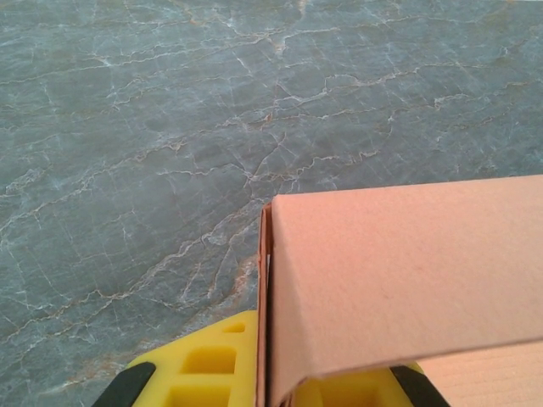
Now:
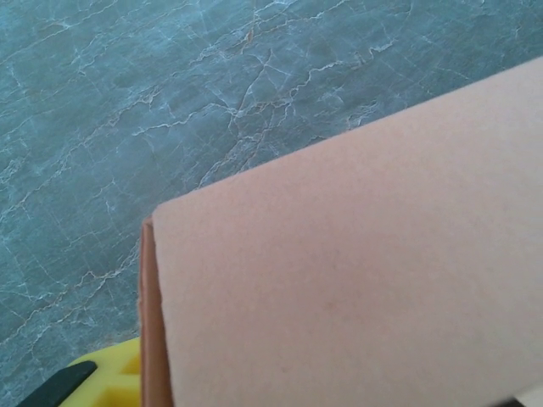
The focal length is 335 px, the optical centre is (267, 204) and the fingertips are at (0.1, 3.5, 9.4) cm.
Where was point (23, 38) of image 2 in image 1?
[62, 62]
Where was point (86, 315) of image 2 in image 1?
[86, 332]
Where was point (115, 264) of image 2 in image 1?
[124, 287]
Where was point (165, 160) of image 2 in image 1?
[184, 203]
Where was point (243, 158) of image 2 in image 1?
[253, 216]
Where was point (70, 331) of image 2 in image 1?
[67, 346]
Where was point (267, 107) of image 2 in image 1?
[277, 178]
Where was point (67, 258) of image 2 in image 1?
[75, 273]
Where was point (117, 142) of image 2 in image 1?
[141, 176]
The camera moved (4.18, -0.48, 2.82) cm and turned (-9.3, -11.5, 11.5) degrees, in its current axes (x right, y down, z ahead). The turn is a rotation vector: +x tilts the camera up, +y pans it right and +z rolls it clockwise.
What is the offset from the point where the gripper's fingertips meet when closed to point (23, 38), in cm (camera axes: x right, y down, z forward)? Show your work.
Match in image 1: (62, 62)
Lens distortion: small
Corrected for the turn = (62, 62) rotated by (9.3, 11.5, -11.5) degrees = (107, 50)
Parallax in x = 107 - 23 = 84 px
Pixels from centre = 107 - 267 = -160 px
Depth = (focal length * move right - pixels from centre * move ahead) / parallax = (335 * 4.18 - (-160) * 2.82) / 84 = (1400.3 - (-451.2)) / 84 = 1851.5 / 84 = 22.0 cm
Right of the camera: about -16.2 cm
Down from the camera: about -11.0 cm
From the fingertips = (right, down, depth) - fingertips = (-16.2, -11.0, 22.0) - (0.1, 3.5, 9.4) = (-16.3, -14.5, 12.6) cm
Would closing now pinch that exact spot? no
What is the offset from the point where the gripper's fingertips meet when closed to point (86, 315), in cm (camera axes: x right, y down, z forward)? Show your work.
Match in image 1: (86, 332)
Lens distortion: small
Corrected for the turn = (86, 332) rotated by (9.3, 11.5, -11.5) degrees = (191, 289)
Parallax in x = 191 - 86 = 105 px
Pixels from centre = 191 - 267 = -76 px
Depth = (focal length * move right - pixels from centre * move ahead) / parallax = (335 * 4.18 - (-76) * 2.82) / 105 = (1400.3 - (-214.32)) / 105 = 1614.62 / 105 = 15.4 cm
Right of the camera: about -8.5 cm
Down from the camera: about 5.2 cm
From the fingertips = (right, down, depth) - fingertips = (-8.5, 5.2, 15.4) - (0.1, 3.5, 9.4) = (-8.6, 1.7, 6.0) cm
Would closing now pinch that exact spot? no
